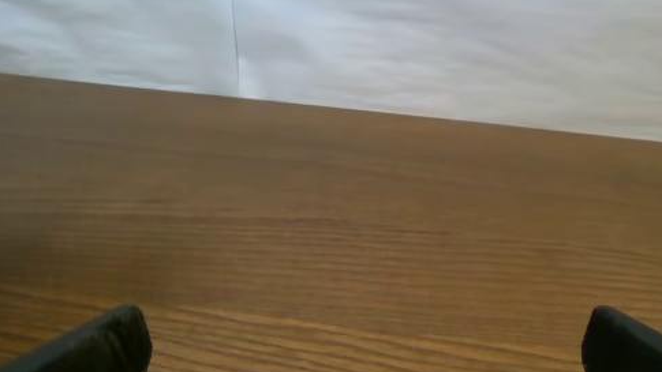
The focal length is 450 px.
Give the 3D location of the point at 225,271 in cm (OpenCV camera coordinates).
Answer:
(-8.1, 6.8, 35.7)

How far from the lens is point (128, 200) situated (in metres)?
0.434

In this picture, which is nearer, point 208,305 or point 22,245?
point 208,305

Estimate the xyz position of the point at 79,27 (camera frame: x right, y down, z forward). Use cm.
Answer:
(-34.2, -21.7, 64.1)

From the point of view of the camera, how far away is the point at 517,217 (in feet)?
1.410

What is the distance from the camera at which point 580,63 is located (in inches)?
21.64

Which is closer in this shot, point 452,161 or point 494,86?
point 452,161

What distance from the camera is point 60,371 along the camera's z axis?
7.8 centimetres

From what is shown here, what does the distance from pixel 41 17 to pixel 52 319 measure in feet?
1.653

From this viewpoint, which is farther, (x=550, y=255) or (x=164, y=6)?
(x=164, y=6)

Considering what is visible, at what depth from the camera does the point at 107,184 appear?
0.457m

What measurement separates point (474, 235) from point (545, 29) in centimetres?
30.4

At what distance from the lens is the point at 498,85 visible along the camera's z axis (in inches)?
22.95

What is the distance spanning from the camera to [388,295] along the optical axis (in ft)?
1.113

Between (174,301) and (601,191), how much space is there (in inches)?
17.50

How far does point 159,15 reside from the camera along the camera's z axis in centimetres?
61.1

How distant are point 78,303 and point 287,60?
401mm
